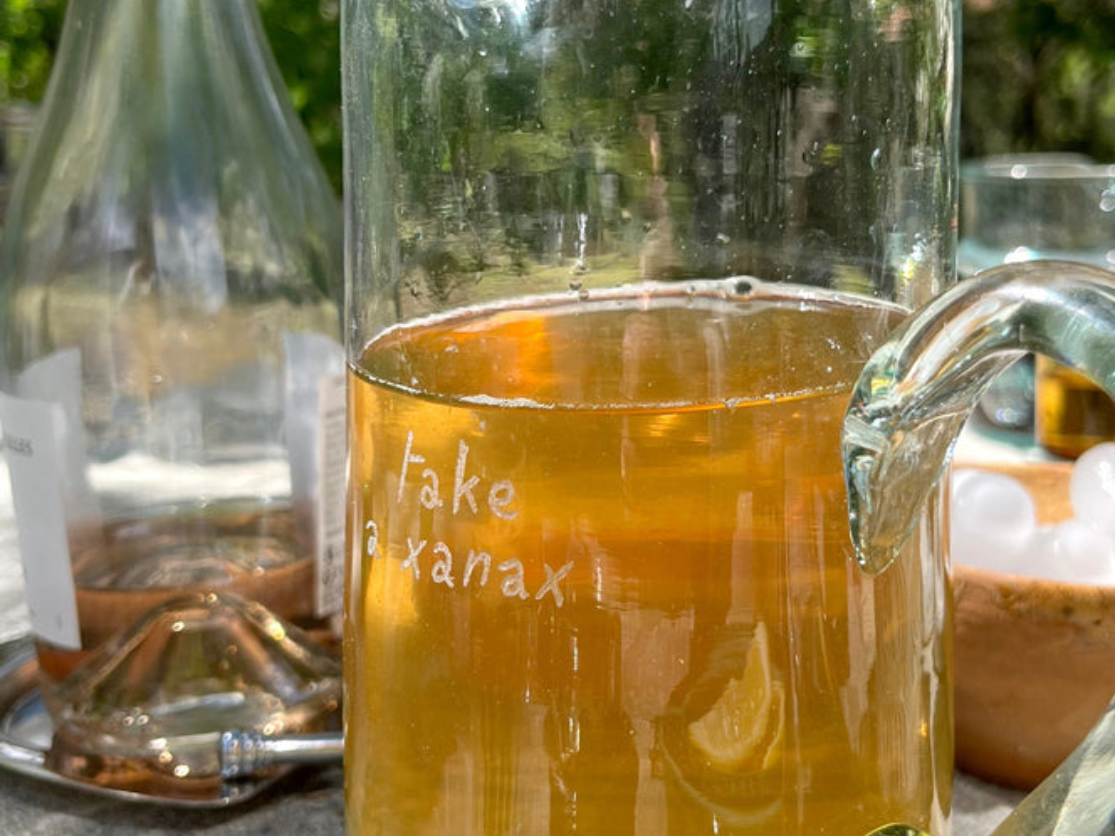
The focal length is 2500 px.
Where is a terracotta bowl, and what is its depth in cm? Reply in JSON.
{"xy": [1041, 652], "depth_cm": 51.6}
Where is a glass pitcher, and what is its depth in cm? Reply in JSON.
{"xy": [706, 549], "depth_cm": 37.8}
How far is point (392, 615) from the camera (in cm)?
39.8
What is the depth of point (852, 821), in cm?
39.0
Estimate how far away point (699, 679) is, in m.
0.38
